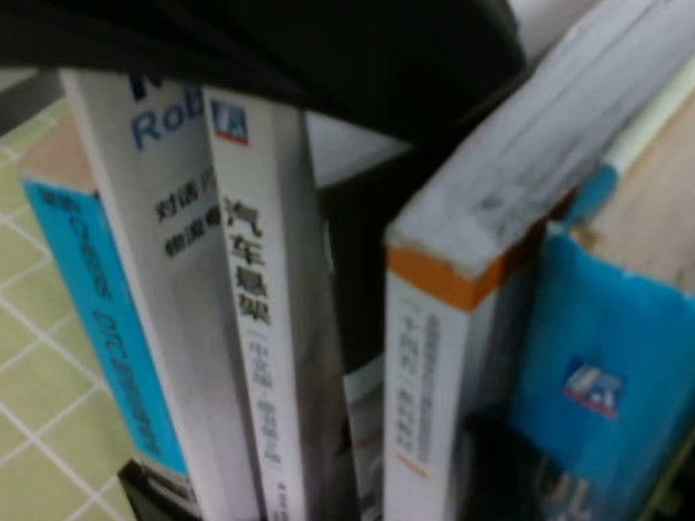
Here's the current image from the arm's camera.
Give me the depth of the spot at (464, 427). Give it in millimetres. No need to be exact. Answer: 111 mm
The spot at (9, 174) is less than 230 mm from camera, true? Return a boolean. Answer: false
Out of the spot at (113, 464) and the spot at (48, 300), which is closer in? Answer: the spot at (113, 464)
